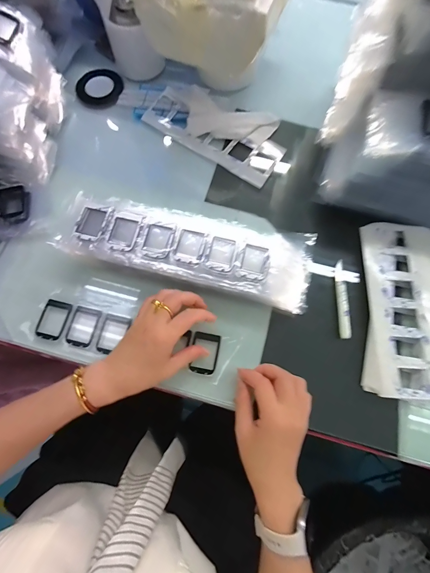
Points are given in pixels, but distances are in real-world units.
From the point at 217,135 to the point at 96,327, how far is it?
353 millimetres

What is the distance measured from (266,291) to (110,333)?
209 millimetres

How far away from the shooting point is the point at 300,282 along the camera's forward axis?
34.4cm

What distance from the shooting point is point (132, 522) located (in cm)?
24.2

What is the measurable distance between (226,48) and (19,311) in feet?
1.406

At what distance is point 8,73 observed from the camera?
34.8 centimetres

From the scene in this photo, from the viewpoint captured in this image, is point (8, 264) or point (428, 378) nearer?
point (428, 378)

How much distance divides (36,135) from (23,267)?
195mm

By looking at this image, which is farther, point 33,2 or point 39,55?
point 33,2

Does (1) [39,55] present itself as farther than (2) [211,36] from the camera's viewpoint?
Yes

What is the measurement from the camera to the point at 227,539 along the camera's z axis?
54.8 centimetres

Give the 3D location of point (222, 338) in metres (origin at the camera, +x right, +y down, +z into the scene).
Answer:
(0.010, 0.068, 0.357)

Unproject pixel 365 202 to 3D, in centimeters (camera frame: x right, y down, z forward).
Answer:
(22.4, -12.6, 40.6)

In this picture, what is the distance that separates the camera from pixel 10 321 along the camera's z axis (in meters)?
0.353

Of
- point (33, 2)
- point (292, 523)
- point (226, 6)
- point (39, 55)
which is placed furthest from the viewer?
point (33, 2)

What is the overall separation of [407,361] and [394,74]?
340mm

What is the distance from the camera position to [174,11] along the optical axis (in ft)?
1.052

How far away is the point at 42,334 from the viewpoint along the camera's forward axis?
0.350 meters

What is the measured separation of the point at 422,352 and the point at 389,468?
0.376 m

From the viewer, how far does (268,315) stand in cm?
37.2

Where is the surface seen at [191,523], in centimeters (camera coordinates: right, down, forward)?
(-4.8, 49.1, 56.5)

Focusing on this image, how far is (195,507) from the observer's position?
0.577 metres

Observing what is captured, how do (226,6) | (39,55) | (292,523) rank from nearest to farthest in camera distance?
(292,523) < (226,6) < (39,55)
